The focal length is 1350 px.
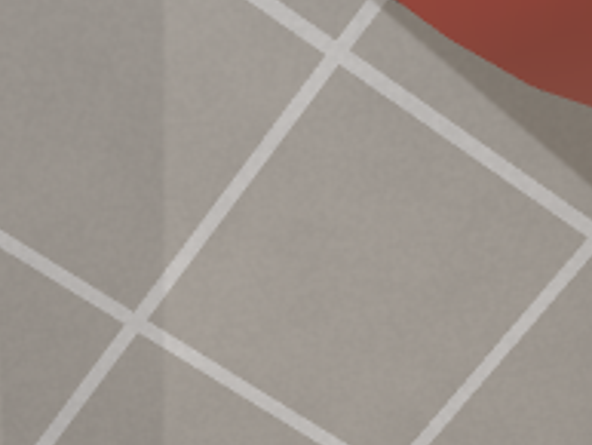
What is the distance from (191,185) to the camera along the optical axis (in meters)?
0.14

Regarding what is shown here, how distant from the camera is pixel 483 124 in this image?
0.15 metres

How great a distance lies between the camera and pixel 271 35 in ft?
0.46

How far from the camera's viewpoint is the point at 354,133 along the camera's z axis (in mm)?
146

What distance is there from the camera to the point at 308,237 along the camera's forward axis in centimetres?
14.9

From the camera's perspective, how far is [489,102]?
0.484 ft
